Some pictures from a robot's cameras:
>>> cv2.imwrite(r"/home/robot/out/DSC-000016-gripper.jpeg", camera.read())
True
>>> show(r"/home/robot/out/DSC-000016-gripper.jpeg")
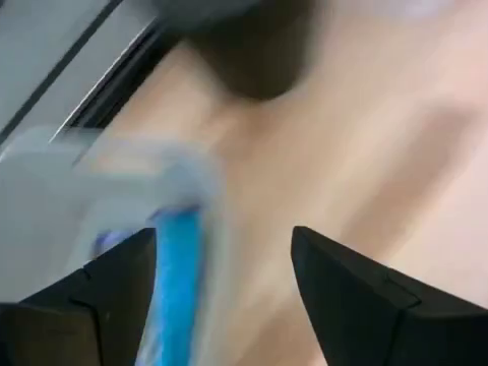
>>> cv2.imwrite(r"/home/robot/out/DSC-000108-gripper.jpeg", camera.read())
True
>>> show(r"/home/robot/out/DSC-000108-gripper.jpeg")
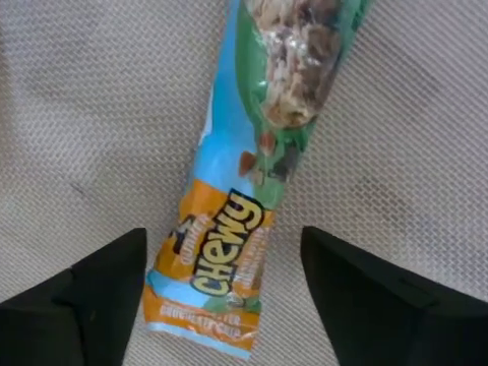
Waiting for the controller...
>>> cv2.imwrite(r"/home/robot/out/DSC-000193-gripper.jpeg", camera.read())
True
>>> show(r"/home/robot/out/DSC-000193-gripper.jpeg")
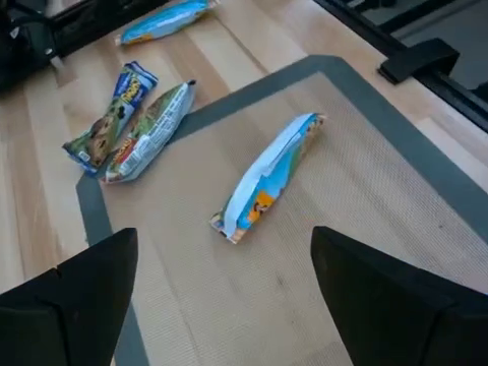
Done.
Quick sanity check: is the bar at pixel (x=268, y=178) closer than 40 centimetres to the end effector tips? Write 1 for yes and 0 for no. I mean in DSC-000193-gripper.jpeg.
1

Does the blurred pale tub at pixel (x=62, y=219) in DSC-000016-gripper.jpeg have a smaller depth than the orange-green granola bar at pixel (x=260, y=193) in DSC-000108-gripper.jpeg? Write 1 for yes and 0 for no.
0

